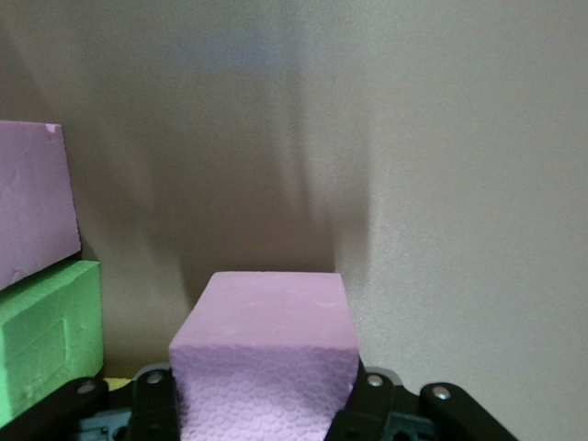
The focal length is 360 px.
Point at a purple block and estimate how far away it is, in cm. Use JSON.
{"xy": [39, 236], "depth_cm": 14.7}
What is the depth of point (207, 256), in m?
0.173
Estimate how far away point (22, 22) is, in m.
0.147
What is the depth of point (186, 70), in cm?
15.2
